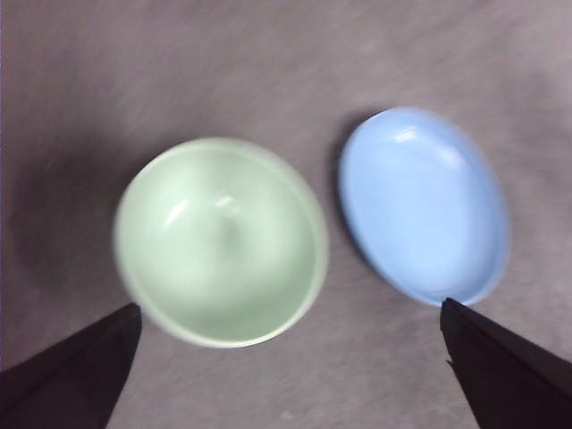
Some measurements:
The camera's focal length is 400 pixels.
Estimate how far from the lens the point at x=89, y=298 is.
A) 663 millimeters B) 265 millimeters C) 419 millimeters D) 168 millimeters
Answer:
B) 265 millimeters
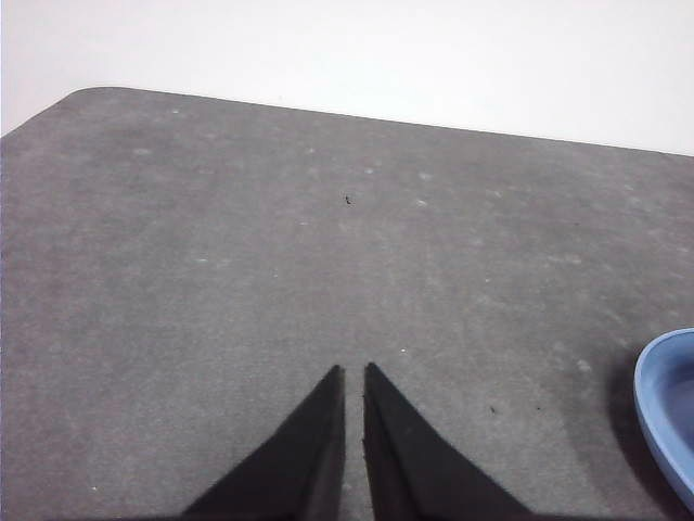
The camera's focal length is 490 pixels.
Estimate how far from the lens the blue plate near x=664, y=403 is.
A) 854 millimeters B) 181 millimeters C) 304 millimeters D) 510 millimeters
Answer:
C) 304 millimeters
